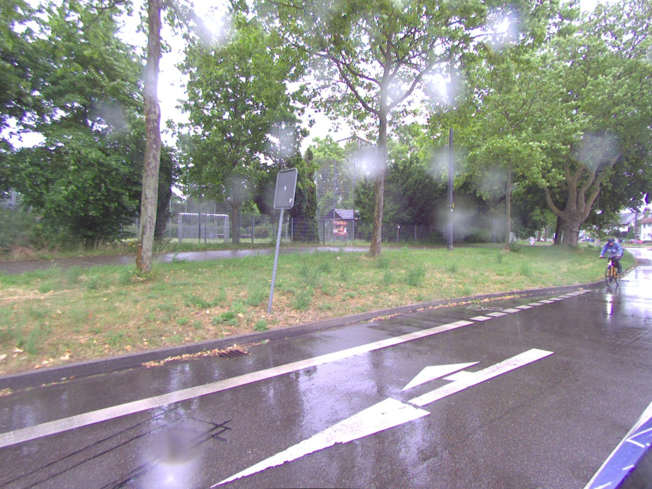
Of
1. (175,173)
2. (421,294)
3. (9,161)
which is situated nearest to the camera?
(421,294)

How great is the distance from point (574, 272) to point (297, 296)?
42.0 feet

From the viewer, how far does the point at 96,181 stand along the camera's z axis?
1364 centimetres

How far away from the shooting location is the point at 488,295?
35.0 feet

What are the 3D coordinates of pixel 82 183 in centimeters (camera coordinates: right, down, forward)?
(-824, -198, 1348)

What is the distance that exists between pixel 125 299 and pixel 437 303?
6544 millimetres

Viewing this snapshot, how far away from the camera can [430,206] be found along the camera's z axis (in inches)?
1242

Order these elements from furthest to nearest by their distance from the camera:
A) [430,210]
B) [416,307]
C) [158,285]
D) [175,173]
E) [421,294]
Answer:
[430,210], [175,173], [421,294], [416,307], [158,285]

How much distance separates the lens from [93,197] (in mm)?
13595

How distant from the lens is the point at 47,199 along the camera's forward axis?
43.4 feet

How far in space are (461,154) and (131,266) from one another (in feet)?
64.8

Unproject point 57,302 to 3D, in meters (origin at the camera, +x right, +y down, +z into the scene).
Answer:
(-4.17, 0.87, 6.18)

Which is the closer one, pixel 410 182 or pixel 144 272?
pixel 144 272

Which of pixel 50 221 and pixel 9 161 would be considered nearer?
pixel 9 161

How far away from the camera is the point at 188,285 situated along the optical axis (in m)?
7.98

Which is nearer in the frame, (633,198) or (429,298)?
(429,298)

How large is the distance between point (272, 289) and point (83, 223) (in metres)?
10.8

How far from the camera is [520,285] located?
470 inches

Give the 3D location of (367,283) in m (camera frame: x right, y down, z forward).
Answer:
(1.02, 0.91, 10.01)

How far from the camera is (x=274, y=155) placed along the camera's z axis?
2154 centimetres

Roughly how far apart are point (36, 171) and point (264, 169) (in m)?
9.76

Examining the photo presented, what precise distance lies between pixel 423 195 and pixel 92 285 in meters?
25.9

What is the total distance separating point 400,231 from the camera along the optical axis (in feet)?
96.0
